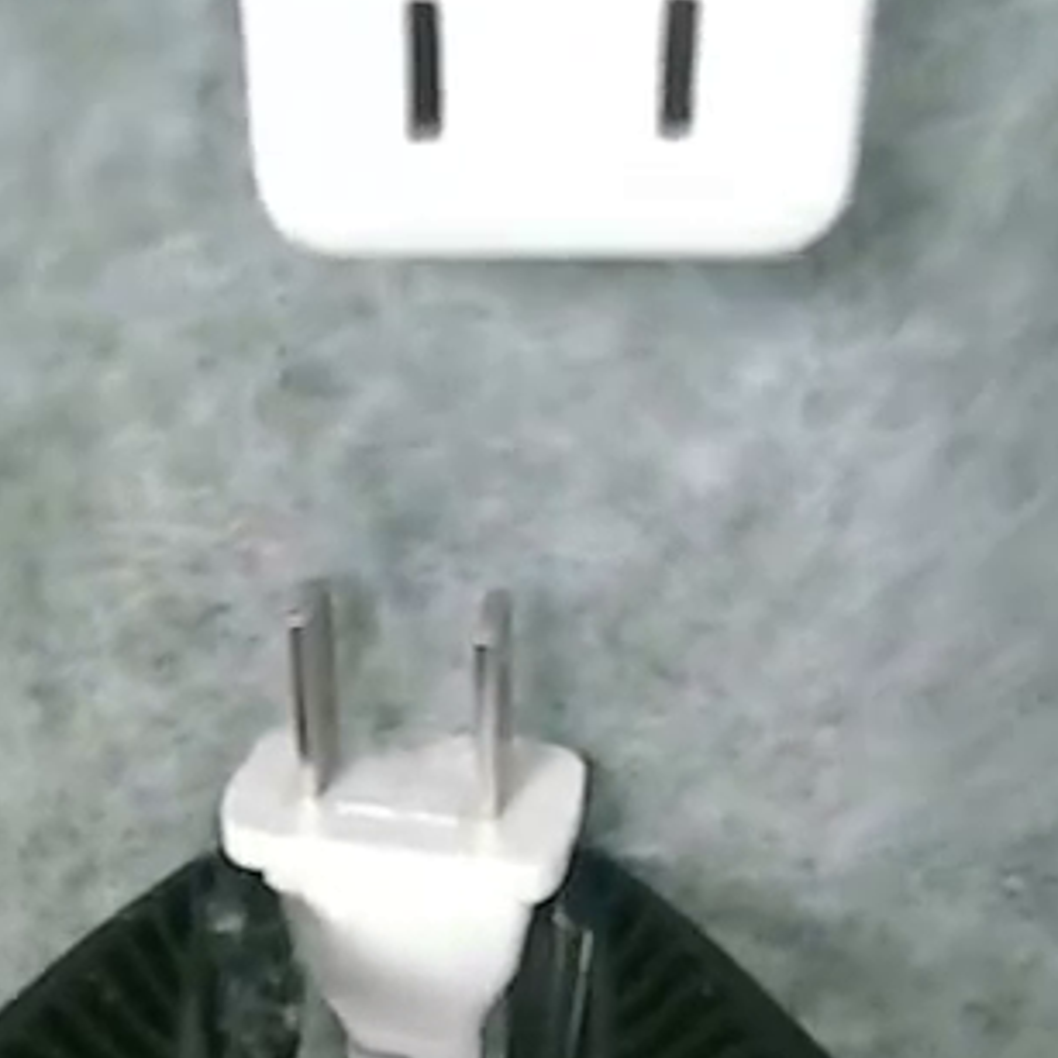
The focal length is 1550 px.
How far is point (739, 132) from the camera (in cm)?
7.5
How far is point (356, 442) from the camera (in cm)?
10.0
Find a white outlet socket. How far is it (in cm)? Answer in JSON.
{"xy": [553, 25], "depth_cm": 7.4}
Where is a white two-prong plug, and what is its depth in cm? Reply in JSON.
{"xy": [398, 828], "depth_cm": 10.6}
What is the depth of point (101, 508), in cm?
10.4
